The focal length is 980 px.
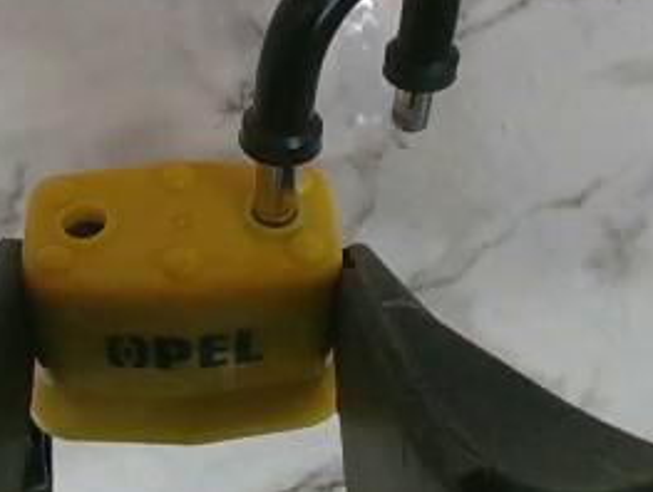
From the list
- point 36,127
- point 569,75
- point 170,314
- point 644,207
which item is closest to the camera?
point 170,314

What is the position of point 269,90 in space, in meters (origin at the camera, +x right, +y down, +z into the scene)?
(-0.007, -0.019, 0.117)

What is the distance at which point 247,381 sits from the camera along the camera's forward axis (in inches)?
5.44

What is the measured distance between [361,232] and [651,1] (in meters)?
0.075

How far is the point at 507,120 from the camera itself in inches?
7.99

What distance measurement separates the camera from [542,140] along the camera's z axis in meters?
0.208

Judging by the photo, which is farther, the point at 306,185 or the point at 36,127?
the point at 36,127

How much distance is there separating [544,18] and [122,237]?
105mm

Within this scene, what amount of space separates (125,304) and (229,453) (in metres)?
0.106

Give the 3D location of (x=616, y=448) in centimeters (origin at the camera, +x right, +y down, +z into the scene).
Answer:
(2.2, 1.5, 7.7)

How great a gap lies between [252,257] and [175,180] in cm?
1.8

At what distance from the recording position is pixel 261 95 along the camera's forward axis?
118 mm

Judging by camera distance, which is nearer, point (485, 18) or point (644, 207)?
point (485, 18)

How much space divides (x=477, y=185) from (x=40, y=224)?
0.345 ft

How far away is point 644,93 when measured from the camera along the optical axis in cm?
20.9

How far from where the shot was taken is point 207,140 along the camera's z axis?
0.188m

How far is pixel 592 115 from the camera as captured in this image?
208 mm

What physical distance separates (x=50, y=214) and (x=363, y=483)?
56mm

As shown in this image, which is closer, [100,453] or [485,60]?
[485,60]

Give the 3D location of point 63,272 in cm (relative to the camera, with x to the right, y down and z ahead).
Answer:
(-3.5, 0.3, 12.7)

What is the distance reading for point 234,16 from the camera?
17.7cm

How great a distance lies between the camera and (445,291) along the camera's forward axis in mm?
220

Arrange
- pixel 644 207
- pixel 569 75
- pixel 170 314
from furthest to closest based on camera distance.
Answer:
pixel 644 207 → pixel 569 75 → pixel 170 314
